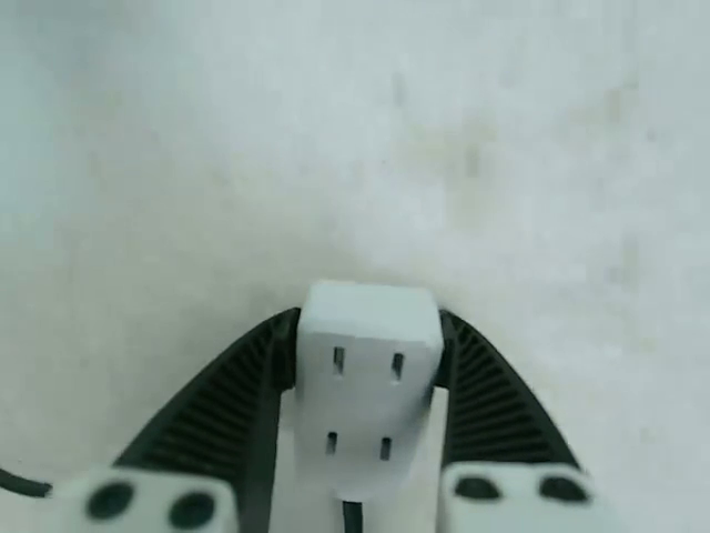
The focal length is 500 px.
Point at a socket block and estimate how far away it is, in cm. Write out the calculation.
Position in the image: (364, 376)
Opposite edges: (295, 387), (431, 398)
Size in pixels = sqrt((431 - 295)**2 + (398 - 387)**2) = 136 px
Physical size ~ 3.3 cm
Distance from the camera = focal length * physical size / size in pixels = 500 * 3.3 / 136 = 12.1 cm
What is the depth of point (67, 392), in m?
0.17
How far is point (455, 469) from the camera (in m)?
0.08
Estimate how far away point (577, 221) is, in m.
0.12
